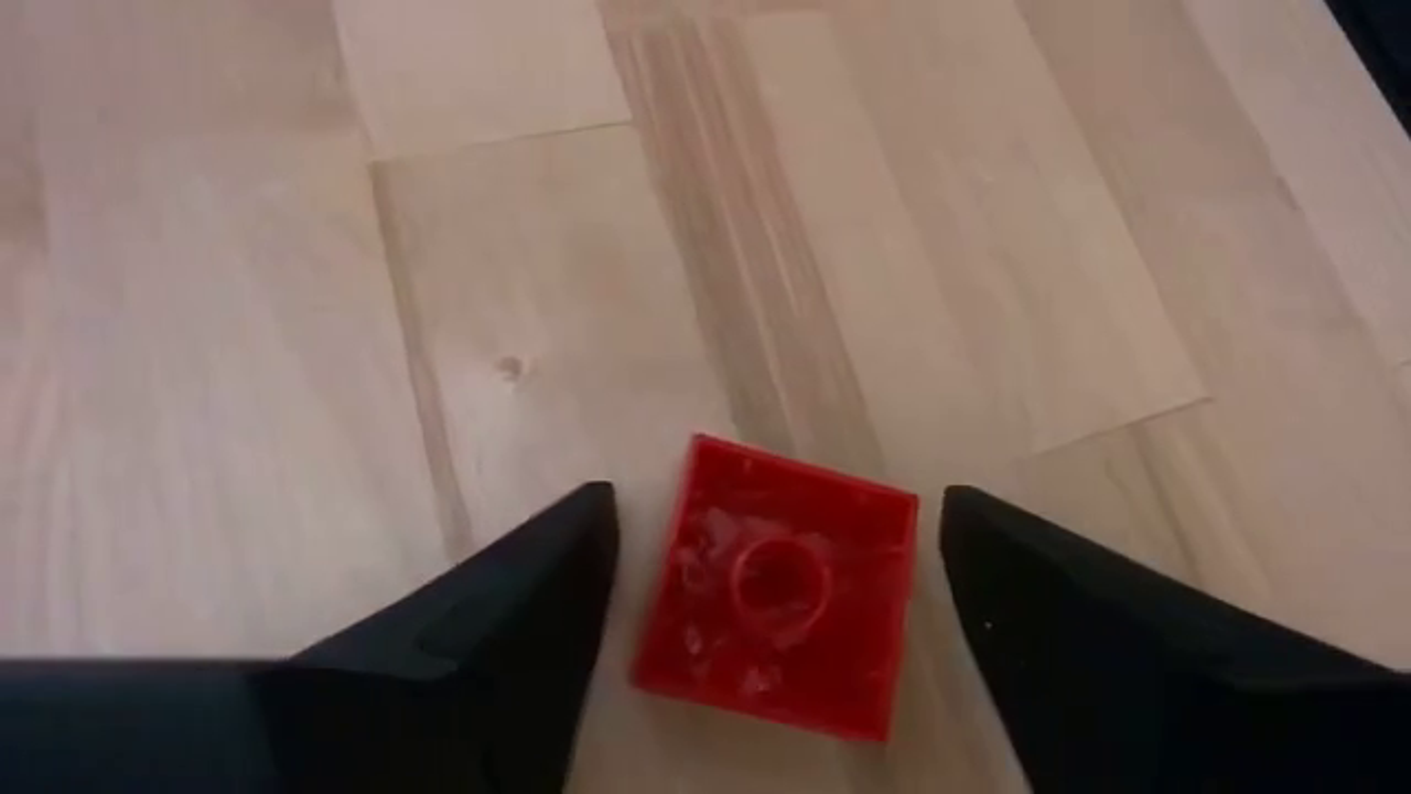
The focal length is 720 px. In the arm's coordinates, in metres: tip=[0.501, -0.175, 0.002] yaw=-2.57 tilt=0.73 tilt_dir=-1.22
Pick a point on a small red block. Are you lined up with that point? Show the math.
Small red block: at (777, 589)
Going straight down, the gripper lands at: (777, 528)
Error right in the image ≈ -0.006 m
Error up in the image ≈ -0.011 m
Image right, in the arm's axes = (cos(yaw), sin(yaw)) = (cos(-2.57), sin(-2.57)) = (-0.841, -0.541)
Image up, in the arm's axes = (-sin(yaw), cos(yaw)) = (0.541, -0.841)
Move = error right * image right + error up * image up = -0.006 * (-0.841, -0.541) + (-0.011) * (0.541, -0.841) = (-0.001, 0.012) m
New position = tip + move = (0.501, -0.175) + (-0.001, 0.012) = (0.500, -0.163) m
Distance to move = sqrt((-0.001)^2 + 0.012^2) = 0.012 m
Lined up (within 0.02 m)? 0.012 < 0.02, so yes
